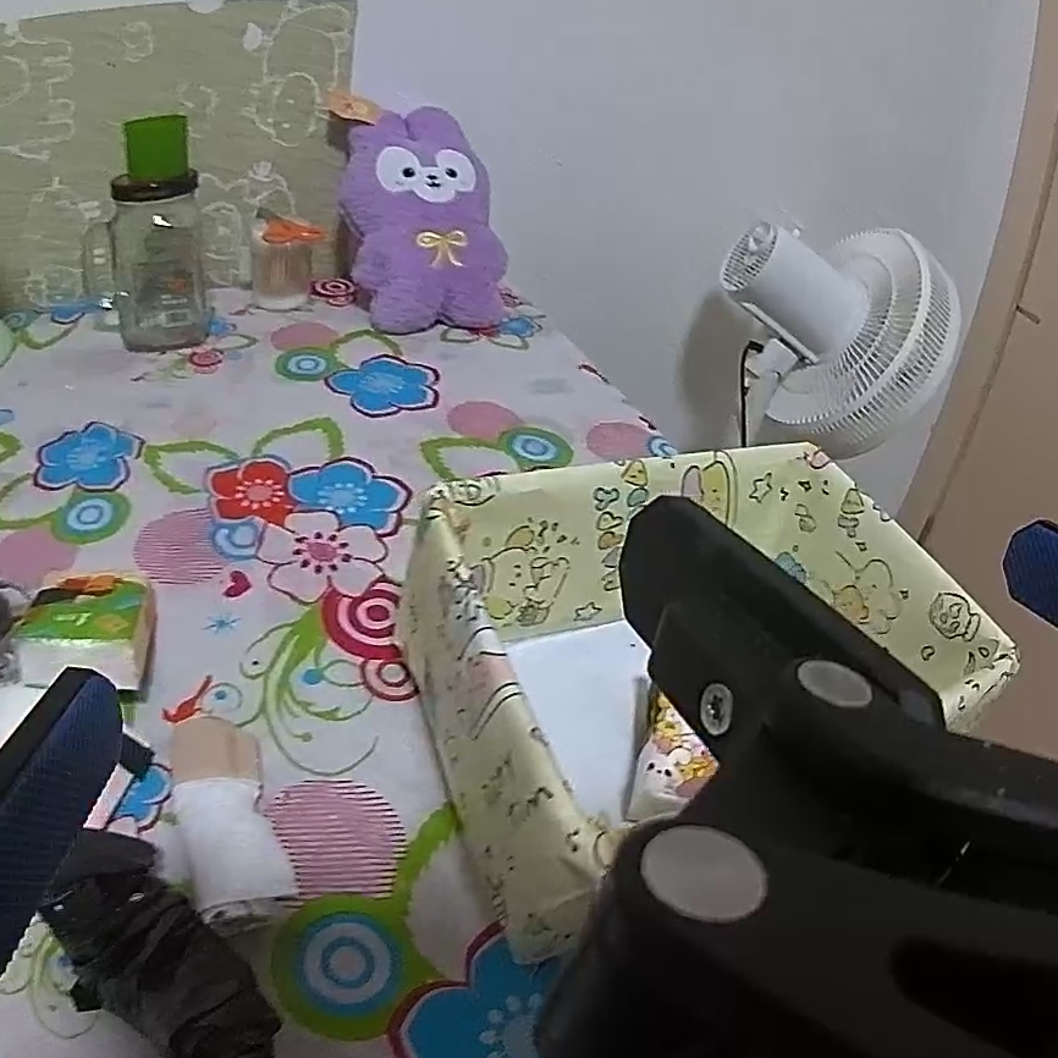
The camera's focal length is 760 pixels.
> Seen from behind a backlit sign showing this photo, does the purple plush at pixel x=430, y=259 appear to the right or left of the green lid at pixel x=159, y=144?
Left.
> To photograph it on a seamless paper sweep, which of the white cloth at pixel x=240, y=877 or the purple plush at pixel x=430, y=259 would need the shorter sheet?
The white cloth.
> For a product photo, which of the purple plush at pixel x=430, y=259 or the white cloth at pixel x=240, y=877 would need the bigger light tent?
The purple plush.
> A point further along the ray from the green lid at pixel x=159, y=144 past the purple plush at pixel x=430, y=259 lies on which side of the purple plush at pixel x=430, y=259, left or right?
Right.
